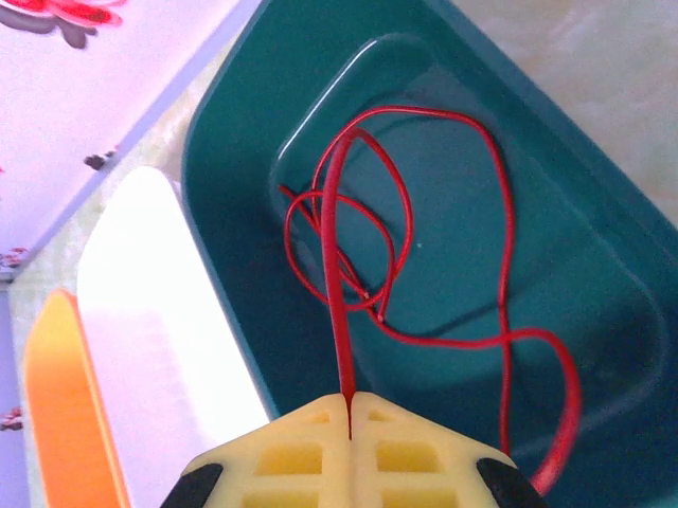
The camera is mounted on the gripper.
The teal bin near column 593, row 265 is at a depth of 6 inches.
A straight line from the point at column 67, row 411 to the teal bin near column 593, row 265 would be 19 inches long.
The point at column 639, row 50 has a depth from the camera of 6 inches.
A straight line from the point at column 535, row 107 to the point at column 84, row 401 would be 19 inches long.
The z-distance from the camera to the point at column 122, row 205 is 12 inches.
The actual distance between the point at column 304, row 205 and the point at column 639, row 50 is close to 7 inches.
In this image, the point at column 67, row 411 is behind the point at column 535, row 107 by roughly 11 inches.
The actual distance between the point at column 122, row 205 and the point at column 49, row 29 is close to 6 inches.
